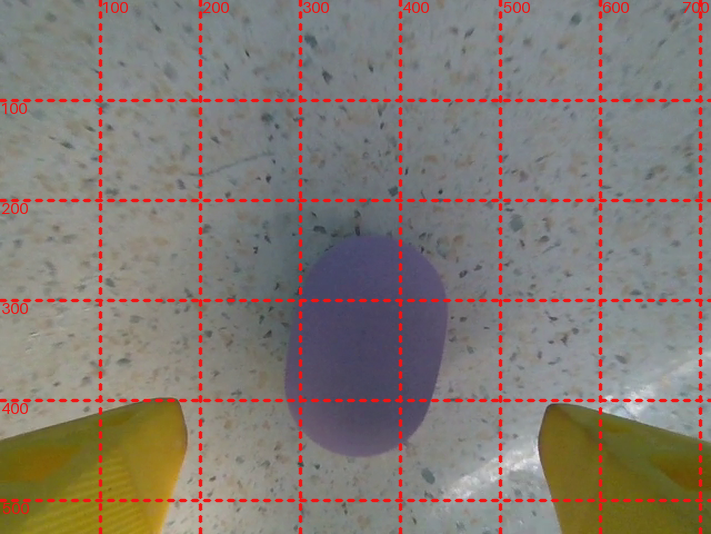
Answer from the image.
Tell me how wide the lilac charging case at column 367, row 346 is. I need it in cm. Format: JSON {"value_cm": 4.1}
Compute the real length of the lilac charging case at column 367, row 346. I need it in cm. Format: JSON {"value_cm": 5.9}
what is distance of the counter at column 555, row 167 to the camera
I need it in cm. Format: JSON {"value_cm": 13.2}
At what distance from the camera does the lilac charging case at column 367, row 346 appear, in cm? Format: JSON {"value_cm": 11.2}
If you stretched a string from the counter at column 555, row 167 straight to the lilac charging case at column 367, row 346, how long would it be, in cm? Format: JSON {"value_cm": 8.0}
